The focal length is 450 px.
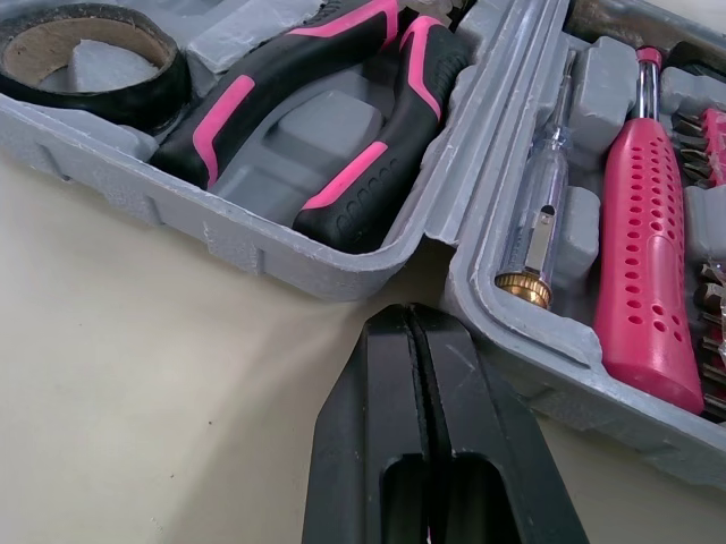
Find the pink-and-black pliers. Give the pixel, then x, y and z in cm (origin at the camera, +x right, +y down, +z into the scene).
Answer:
(379, 190), at (0.3, -1.8, 9.7)

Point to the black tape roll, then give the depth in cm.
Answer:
(85, 51), 11.0 cm

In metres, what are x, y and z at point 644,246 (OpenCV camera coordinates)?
(0.065, -0.006, 0.102)

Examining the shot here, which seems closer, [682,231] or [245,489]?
[245,489]

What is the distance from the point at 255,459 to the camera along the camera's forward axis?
86 millimetres

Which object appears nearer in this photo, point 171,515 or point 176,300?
point 171,515

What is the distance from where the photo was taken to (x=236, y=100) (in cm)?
10.1

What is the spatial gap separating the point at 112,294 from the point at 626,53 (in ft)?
0.597

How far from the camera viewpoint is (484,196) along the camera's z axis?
0.095 m

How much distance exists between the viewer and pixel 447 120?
112 mm

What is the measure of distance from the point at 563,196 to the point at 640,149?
0.037m

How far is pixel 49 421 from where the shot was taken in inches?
3.31

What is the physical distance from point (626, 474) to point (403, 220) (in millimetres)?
75

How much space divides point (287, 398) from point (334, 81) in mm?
91

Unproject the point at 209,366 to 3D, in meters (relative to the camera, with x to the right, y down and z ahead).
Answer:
(-0.033, 0.020, 0.094)

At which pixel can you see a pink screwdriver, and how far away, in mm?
(653, 238), 103 mm

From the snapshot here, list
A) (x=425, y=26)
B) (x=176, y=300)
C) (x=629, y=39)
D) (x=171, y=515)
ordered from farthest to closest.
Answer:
(x=629, y=39) → (x=425, y=26) → (x=176, y=300) → (x=171, y=515)

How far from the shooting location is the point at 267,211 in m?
0.104

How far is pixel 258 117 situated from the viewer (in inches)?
4.21

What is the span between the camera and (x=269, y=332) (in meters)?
0.100
